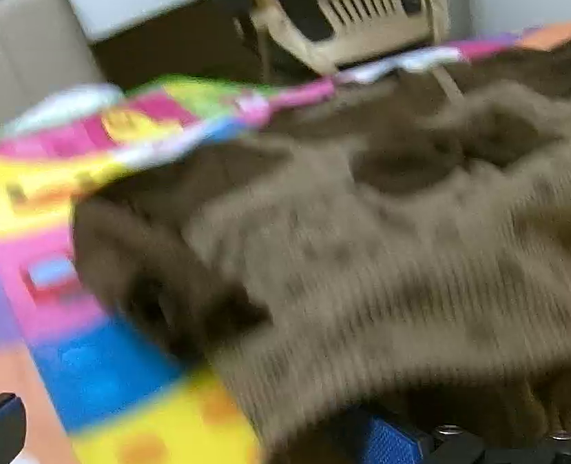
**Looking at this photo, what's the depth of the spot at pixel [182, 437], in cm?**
19.9 cm

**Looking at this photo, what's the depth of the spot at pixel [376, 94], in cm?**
43.1 cm

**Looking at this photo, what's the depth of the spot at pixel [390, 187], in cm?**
27.5 cm

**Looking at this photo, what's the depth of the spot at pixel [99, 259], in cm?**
27.4 cm

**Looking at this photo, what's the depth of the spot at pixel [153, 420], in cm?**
21.0 cm

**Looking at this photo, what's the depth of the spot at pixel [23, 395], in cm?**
22.6 cm

